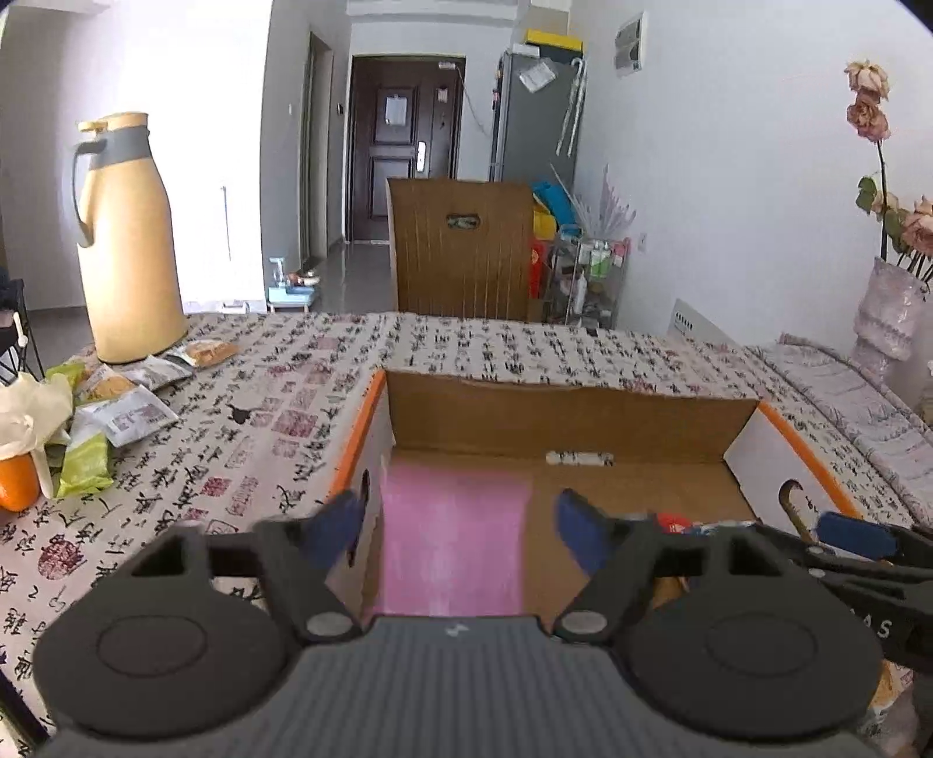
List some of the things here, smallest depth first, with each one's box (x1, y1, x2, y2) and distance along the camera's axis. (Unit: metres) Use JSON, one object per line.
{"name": "snack packet", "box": [87, 385, 179, 448], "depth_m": 0.313}
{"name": "snack packet", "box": [76, 365, 136, 405], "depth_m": 0.343}
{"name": "open cardboard box", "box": [329, 371, 855, 626], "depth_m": 0.349}
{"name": "yellow thermos jug", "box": [67, 113, 187, 363], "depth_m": 0.363}
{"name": "snack packet", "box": [118, 356, 193, 392], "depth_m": 0.387}
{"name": "snack packet", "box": [168, 339, 239, 369], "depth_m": 0.437}
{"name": "brown wooden chair", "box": [388, 179, 533, 321], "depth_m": 1.070}
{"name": "gray refrigerator", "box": [490, 52, 578, 189], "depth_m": 2.497}
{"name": "dark brown door", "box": [350, 58, 461, 241], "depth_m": 3.843}

